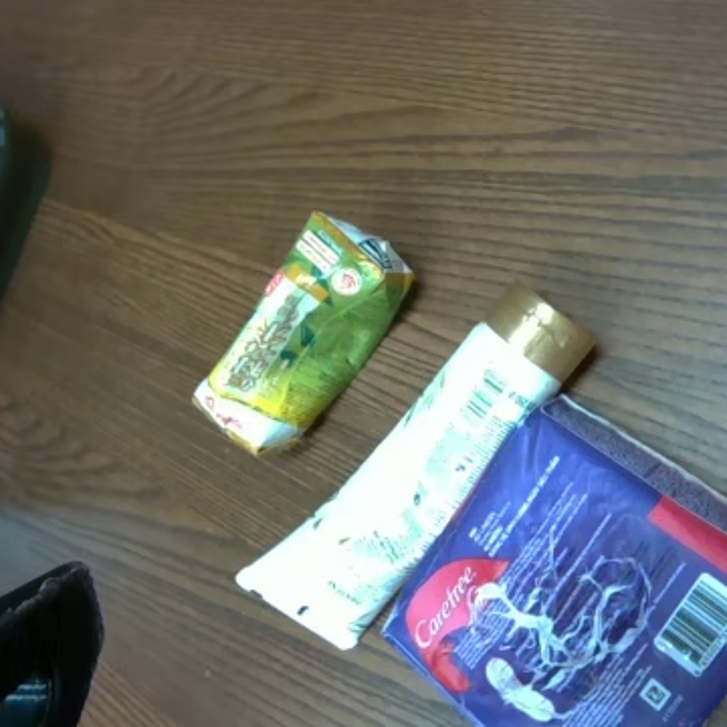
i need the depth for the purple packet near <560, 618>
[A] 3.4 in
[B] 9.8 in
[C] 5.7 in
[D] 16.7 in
[B] 9.8 in
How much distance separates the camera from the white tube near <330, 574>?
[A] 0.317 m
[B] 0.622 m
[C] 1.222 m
[A] 0.317 m
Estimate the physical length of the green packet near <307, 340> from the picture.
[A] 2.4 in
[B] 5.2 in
[B] 5.2 in
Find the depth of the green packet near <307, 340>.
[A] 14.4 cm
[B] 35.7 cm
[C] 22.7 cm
[B] 35.7 cm
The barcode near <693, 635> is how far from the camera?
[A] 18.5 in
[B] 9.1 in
[B] 9.1 in
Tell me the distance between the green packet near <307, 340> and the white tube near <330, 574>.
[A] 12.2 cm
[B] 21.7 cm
[A] 12.2 cm
